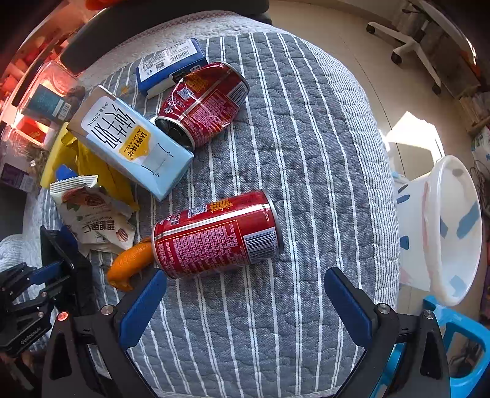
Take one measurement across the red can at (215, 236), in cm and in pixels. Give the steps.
Physical size ≈ 4.7 cm
Edge pixels: (207, 203), (224, 270)
Size in the image = √((224 − 207)² + (270 − 203)²) = 69 px
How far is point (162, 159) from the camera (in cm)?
13.4
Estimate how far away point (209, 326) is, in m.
0.152
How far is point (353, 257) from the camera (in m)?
0.152
